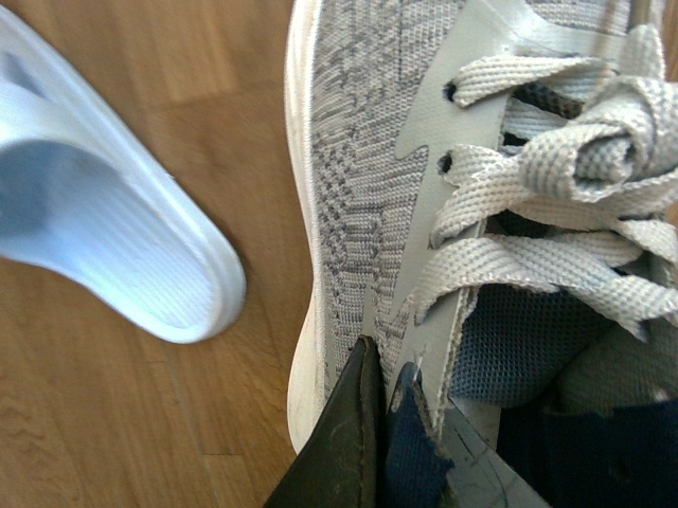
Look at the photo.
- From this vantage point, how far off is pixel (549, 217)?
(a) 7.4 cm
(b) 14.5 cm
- (a)
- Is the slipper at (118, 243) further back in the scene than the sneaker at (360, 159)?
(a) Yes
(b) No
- (a)
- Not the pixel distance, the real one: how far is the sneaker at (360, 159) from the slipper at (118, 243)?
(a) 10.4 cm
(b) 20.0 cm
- (b)
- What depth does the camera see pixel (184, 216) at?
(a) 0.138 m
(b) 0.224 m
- (b)
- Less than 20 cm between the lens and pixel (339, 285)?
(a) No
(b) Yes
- (b)
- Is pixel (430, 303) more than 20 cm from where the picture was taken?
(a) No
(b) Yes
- (a)
